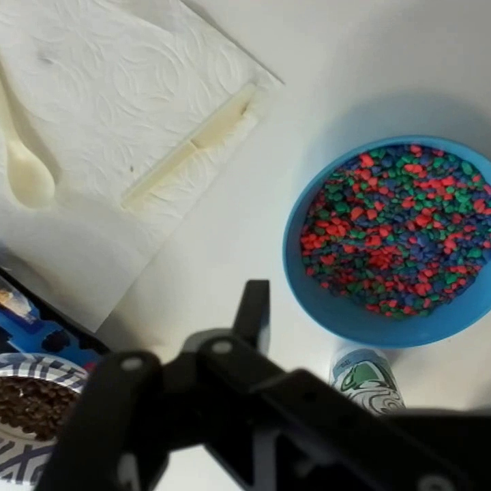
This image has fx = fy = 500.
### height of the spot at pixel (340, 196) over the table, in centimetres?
It's 2.7 cm up.

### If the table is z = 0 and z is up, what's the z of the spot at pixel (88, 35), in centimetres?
It's 0.0 cm up.

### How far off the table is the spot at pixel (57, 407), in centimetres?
Its height is 5.6 cm.

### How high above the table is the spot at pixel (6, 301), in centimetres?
Its height is 3.2 cm.

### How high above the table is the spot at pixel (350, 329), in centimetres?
Its height is 5.5 cm.

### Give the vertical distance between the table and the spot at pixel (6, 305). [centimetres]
Its height is 3.4 cm.

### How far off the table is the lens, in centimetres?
It's 37.4 cm up.

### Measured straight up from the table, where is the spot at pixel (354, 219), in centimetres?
It's 3.3 cm up.

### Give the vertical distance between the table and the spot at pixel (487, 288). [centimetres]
Its height is 5.1 cm.

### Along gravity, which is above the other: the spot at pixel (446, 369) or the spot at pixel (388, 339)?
The spot at pixel (388, 339) is higher.

